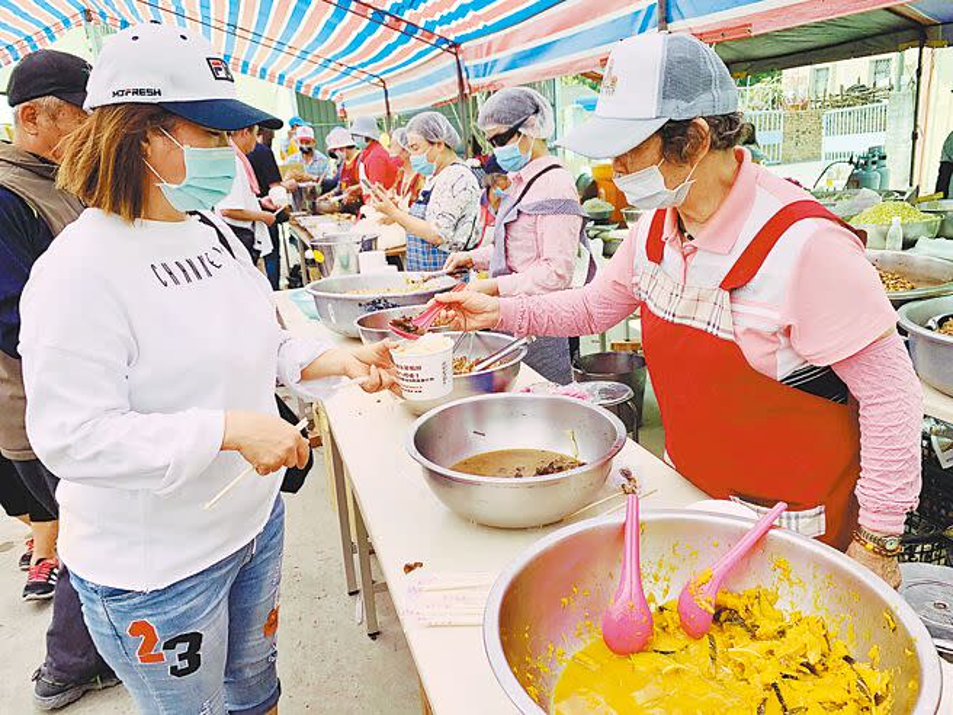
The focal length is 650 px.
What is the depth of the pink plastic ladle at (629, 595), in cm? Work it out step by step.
Opposite edges: (628, 494), (628, 655)
True size: about 25.2 cm
Apparent size = 655 - 494 = 161 px
Depth = focal length * true size / apparent size = 650 * 25.2 / 161 = 101.7 cm
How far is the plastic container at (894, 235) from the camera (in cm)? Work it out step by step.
Opposite edges: (895, 216), (894, 251)
True size: about 16.5 cm
Apparent size = sqrt((895 - 894)^2 + (251 - 216)^2) = 35 px
Depth = focal length * true size / apparent size = 650 * 16.5 / 35 = 306.4 cm
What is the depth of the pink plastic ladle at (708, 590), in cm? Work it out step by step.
Opposite edges: (778, 502), (692, 637)
True size: about 25.5 cm
Apparent size = sqrt((778 - 692)^2 + (637 - 502)^2) = 160 px
Depth = focal length * true size / apparent size = 650 * 25.5 / 160 = 103.6 cm
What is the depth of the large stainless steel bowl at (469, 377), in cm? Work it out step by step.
Opposite edges: (402, 398), (521, 365)
True size: about 37.4 cm
Apparent size = sqrt((521 - 402)^2 + (398 - 365)^2) = 123 px
Depth = focal length * true size / apparent size = 650 * 37.4 / 123 = 197.6 cm
